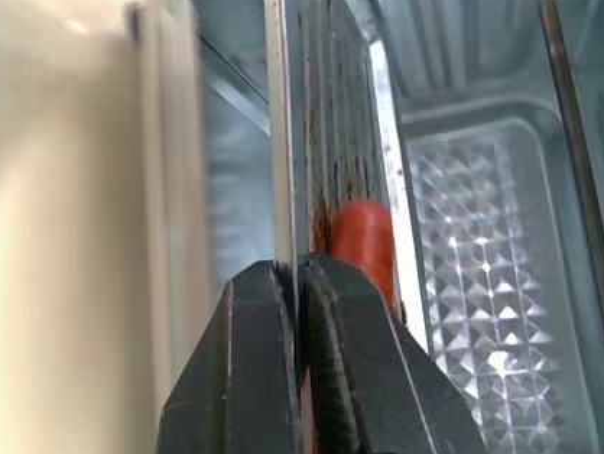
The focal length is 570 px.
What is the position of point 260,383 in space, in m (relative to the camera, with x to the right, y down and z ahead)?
(-0.005, 0.018, 0.065)

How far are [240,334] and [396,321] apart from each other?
20mm

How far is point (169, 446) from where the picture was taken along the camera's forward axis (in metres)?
0.060

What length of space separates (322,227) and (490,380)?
205 millimetres

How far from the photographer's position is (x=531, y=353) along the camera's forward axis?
296mm

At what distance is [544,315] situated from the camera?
11.77 inches

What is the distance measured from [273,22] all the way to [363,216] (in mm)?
46

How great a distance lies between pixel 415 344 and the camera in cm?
7.3

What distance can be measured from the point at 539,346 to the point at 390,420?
263 millimetres

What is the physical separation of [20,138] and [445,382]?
0.188 metres

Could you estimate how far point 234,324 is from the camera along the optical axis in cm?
7.4

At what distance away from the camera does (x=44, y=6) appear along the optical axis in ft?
0.765

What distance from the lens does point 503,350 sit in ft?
0.980

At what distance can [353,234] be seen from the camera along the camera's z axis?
125mm

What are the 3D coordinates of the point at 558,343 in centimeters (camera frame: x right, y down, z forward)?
(12.8, 5.8, 29.5)

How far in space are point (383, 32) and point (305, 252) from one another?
0.165m

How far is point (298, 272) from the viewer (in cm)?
9.1

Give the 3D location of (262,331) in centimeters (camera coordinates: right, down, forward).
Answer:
(-0.5, 1.3, 7.3)
